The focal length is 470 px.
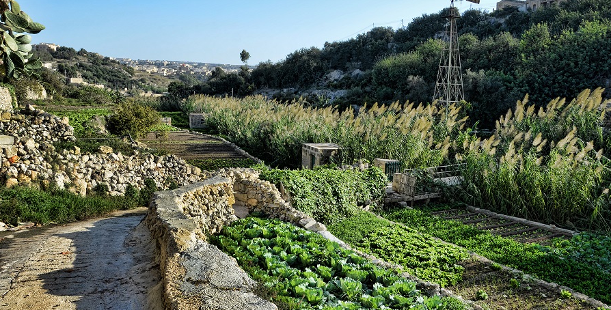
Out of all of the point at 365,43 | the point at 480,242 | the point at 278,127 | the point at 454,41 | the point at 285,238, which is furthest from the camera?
the point at 365,43

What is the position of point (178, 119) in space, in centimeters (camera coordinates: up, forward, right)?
(259, 3370, -919)

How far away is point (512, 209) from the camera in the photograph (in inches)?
433

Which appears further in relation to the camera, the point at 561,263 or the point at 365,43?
the point at 365,43

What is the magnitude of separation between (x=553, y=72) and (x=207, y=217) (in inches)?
1113

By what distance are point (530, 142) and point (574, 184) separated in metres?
3.64

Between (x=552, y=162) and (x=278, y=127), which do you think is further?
(x=278, y=127)

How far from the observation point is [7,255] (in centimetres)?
673

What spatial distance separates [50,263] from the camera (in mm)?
6276

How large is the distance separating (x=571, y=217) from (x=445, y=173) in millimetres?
3652

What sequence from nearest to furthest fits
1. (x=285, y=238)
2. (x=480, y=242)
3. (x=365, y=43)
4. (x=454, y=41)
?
(x=285, y=238)
(x=480, y=242)
(x=454, y=41)
(x=365, y=43)

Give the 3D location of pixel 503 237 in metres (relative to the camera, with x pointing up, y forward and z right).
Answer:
(-1.64, 9.31, 3.95)

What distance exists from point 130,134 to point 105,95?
21.7m

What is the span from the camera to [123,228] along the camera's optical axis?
894 cm

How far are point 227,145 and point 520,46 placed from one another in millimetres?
24114

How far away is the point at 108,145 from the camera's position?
1428cm

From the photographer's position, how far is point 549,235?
374 inches

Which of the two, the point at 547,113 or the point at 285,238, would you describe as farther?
the point at 547,113

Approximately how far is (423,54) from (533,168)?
29.2m

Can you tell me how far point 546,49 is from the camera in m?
32.0

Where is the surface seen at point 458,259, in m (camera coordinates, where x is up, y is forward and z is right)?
(-1.73, 7.70, 2.52)

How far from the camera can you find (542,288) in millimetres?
6727

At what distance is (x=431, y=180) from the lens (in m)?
12.5
